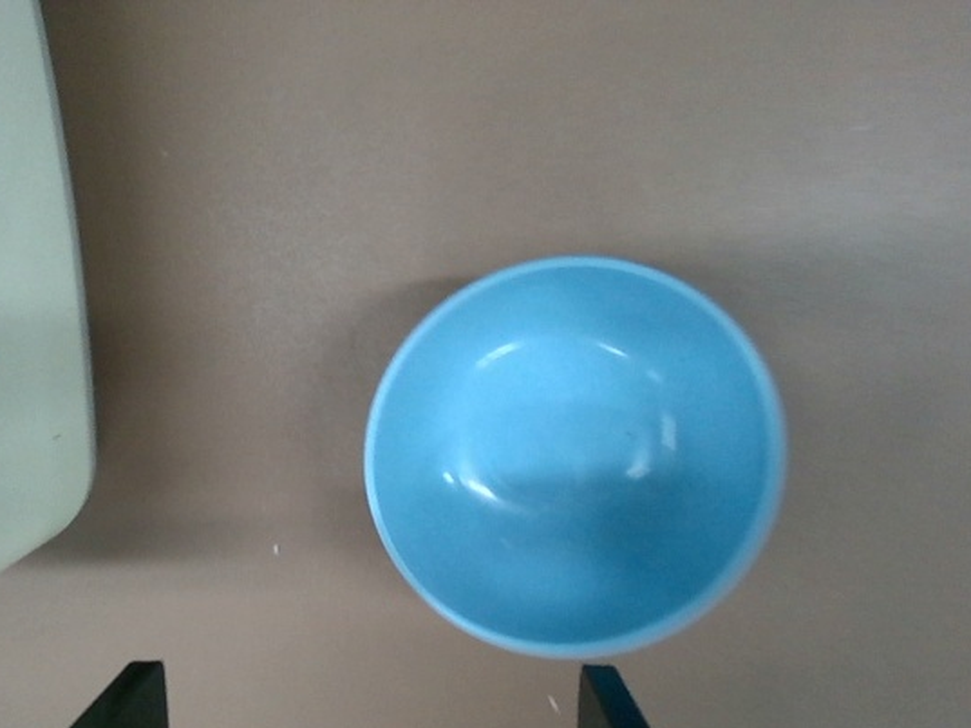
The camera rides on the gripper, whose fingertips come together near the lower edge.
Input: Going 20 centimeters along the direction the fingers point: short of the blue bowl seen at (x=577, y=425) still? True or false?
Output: False.
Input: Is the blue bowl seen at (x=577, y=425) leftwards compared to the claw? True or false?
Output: False.
